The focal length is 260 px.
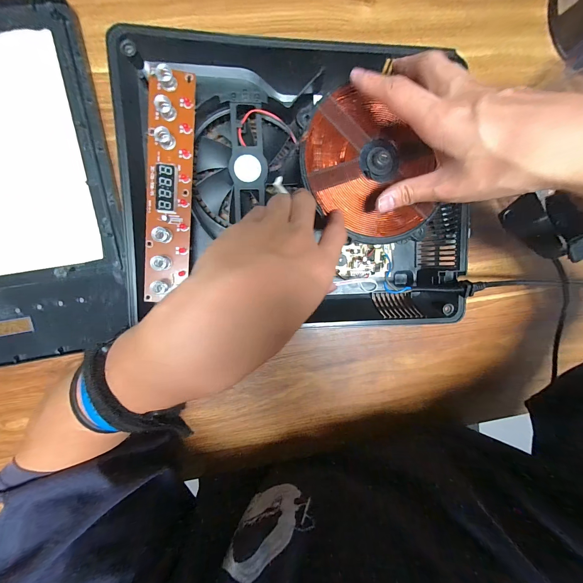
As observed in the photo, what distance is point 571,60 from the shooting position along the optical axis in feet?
1.044

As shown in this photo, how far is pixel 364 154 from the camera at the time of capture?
0.259 meters

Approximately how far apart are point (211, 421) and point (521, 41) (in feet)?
1.984

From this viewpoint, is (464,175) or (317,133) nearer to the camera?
(464,175)

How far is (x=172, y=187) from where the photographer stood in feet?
0.780

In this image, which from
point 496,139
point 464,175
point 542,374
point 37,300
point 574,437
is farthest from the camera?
point 542,374

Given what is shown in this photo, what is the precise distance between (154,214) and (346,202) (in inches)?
7.24

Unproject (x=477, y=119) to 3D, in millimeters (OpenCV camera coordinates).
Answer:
(127, -117, 178)

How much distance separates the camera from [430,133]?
19.6 centimetres

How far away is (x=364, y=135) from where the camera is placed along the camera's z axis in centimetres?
25.6

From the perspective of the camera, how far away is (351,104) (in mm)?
254

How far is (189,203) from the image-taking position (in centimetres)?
24.7

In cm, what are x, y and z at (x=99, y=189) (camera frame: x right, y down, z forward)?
(-20.3, -10.7, 27.6)

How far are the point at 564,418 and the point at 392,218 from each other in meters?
0.250

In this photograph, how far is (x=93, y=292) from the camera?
0.289 m

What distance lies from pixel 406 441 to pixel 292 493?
0.504ft

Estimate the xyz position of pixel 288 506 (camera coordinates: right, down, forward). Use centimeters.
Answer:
(-0.3, 19.4, 23.5)

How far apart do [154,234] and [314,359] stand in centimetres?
22.6

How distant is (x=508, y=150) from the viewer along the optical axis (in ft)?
0.566

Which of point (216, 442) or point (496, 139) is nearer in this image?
point (496, 139)

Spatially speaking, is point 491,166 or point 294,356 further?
point 294,356

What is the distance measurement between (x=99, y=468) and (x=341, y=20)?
492mm

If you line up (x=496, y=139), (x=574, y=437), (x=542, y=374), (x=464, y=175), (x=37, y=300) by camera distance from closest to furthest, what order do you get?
(x=496, y=139) → (x=464, y=175) → (x=574, y=437) → (x=37, y=300) → (x=542, y=374)
